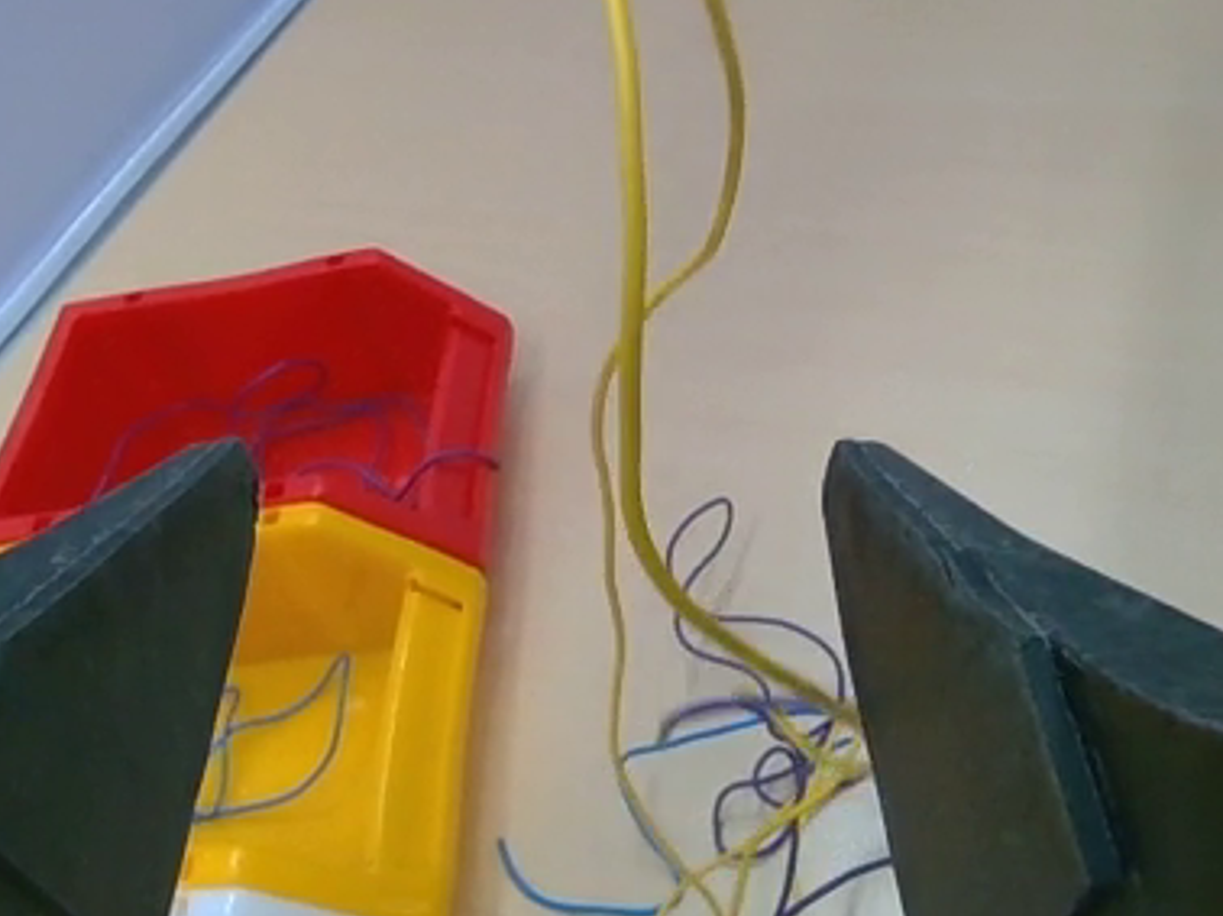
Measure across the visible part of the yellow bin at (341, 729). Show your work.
True size: about 11.7 cm
Edges: (314, 904), (384, 532)
Size in pixels = sqrt((384 - 314)^2 + (904 - 532)^2) = 379 px
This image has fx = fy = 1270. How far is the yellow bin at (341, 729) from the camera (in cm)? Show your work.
Depth = focal length * true size / size in pixels = 1270 * 11.7 / 379 = 39.2 cm
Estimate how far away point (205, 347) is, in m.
0.52
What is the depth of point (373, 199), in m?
0.65
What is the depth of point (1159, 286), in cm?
48.2
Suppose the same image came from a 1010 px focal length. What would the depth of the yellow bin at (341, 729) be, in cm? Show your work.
Depth = focal length * true size / size in pixels = 1010 * 11.7 / 379 = 31.2 cm
